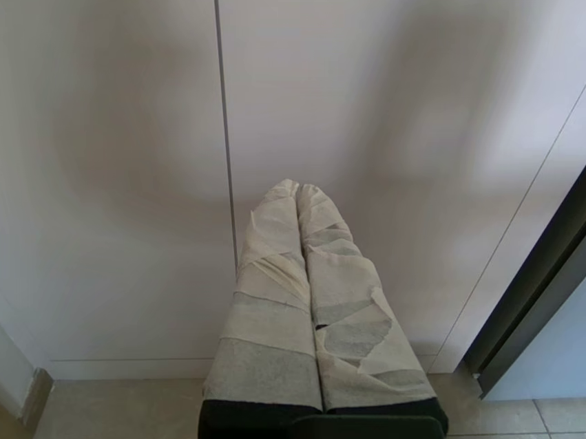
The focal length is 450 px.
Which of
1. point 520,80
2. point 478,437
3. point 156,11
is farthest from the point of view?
point 478,437

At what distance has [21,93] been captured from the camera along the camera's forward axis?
0.497 m

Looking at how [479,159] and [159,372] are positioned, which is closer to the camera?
[479,159]

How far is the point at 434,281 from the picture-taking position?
0.858m

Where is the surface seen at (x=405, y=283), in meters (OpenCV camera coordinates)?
(0.204, 0.117, 0.854)

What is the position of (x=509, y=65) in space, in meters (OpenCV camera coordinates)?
(0.256, -0.184, 0.561)

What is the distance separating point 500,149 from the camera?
655mm

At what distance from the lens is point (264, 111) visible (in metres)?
0.559

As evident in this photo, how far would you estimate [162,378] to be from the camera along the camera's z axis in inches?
40.20

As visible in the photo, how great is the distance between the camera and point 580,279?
2.514 feet

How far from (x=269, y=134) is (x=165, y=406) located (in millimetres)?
714

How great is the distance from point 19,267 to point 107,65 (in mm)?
398

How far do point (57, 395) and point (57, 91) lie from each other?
0.770 meters

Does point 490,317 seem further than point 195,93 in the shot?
Yes

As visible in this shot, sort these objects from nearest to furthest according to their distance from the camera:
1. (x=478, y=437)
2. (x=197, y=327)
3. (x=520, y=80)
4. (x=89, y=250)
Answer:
(x=520, y=80) < (x=89, y=250) < (x=197, y=327) < (x=478, y=437)

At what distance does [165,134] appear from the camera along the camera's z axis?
562 mm

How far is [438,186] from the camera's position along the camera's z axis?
687 mm

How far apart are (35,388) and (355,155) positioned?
2.695ft

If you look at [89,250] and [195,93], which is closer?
[195,93]

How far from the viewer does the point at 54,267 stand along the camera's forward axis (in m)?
0.707

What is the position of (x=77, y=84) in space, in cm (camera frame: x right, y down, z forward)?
(-24.7, -15.4, 50.0)

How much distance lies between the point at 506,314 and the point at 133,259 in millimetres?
752

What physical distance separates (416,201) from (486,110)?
0.536 feet
